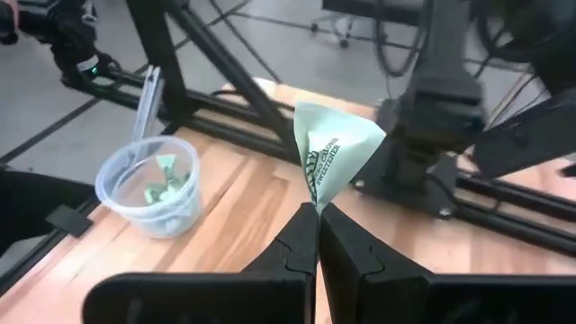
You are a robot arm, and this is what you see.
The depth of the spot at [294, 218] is 9.0 cm.
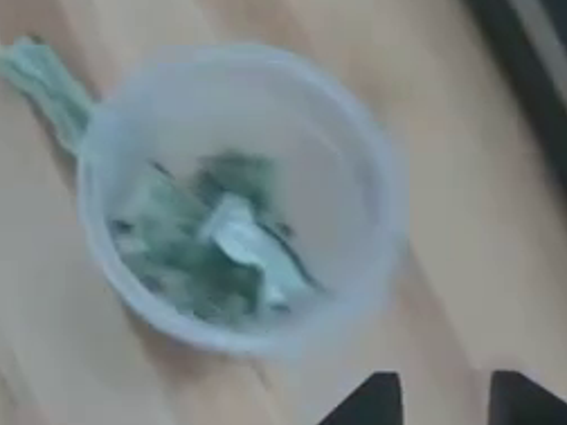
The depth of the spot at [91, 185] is 23.5 cm.
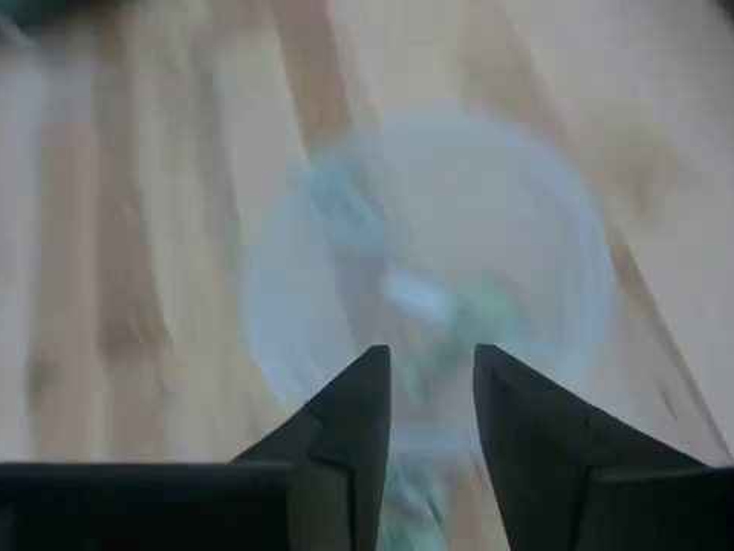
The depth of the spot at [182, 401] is 24.0 cm.
